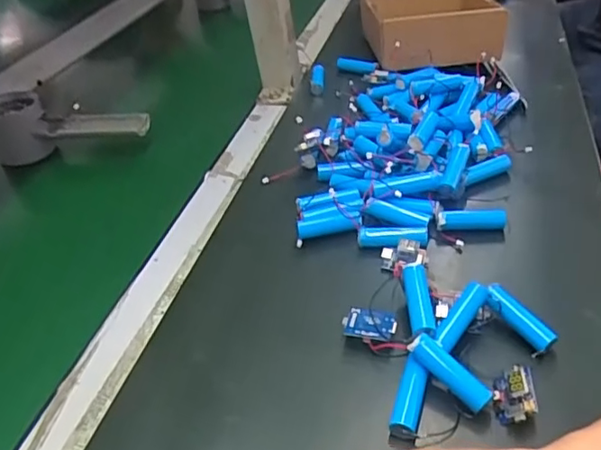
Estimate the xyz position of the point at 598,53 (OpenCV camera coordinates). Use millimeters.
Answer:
(505, -291, 928)

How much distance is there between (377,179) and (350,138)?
0.062 m

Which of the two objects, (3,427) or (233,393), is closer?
(233,393)

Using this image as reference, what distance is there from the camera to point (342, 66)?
0.641 metres

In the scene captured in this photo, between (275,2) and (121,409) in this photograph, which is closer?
(121,409)

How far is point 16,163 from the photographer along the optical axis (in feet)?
1.888

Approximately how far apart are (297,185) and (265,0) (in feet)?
0.678

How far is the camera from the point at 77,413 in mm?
338

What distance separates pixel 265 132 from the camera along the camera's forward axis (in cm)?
56.4

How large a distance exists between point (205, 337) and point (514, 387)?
27.0 cm

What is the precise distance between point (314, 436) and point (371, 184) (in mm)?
230

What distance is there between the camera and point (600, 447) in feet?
0.693

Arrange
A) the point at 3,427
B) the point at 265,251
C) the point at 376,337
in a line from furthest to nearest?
the point at 3,427 → the point at 265,251 → the point at 376,337

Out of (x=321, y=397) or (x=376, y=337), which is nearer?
(x=376, y=337)

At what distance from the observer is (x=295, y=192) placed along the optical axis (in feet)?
1.630

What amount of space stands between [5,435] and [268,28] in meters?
0.713

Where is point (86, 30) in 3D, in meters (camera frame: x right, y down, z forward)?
(-0.341, -0.313, 0.936)

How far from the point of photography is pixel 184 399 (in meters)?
0.489

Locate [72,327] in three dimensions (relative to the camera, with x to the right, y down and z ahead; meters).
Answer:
(-0.354, 0.160, 0.912)

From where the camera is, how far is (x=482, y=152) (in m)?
0.481

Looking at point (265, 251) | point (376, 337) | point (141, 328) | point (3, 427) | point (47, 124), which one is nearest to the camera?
point (376, 337)

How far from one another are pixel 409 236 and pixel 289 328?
0.144 meters

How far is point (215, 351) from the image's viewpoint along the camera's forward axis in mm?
488
